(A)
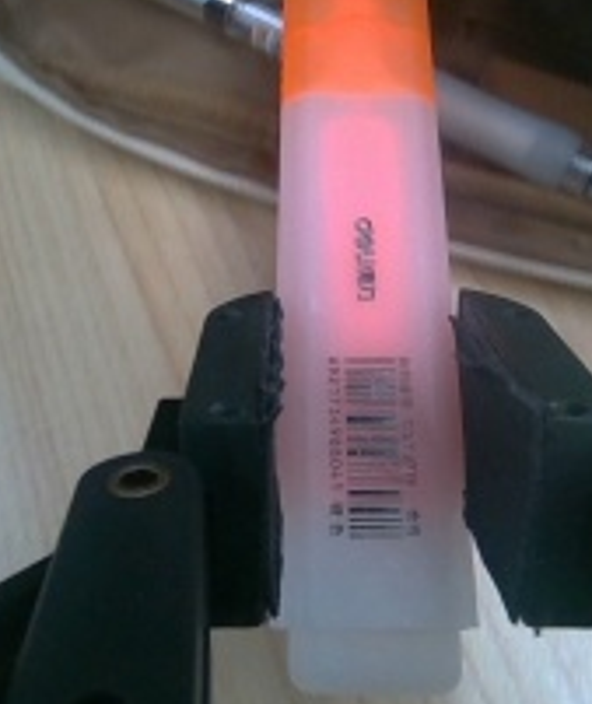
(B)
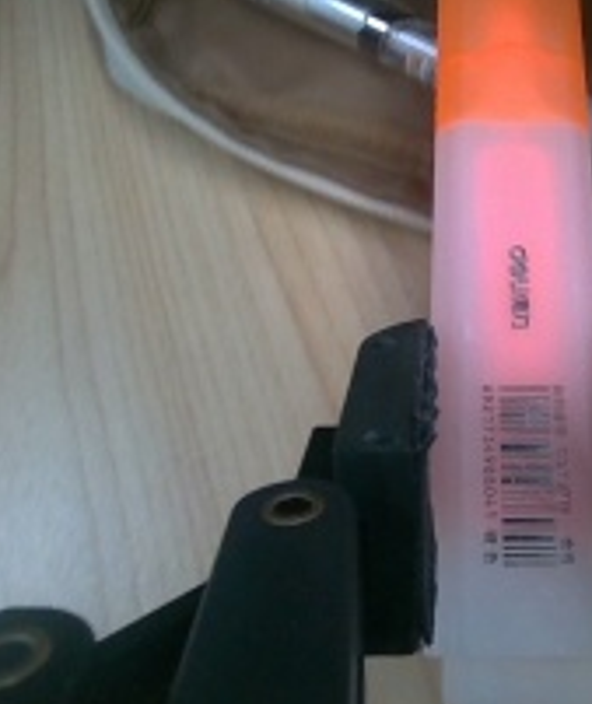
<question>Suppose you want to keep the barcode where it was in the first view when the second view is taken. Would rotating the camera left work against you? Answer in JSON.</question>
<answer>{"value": "yes"}</answer>
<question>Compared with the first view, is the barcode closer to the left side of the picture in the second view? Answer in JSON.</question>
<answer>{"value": "no"}</answer>
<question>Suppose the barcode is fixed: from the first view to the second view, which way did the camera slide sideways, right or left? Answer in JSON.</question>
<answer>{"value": "left"}</answer>
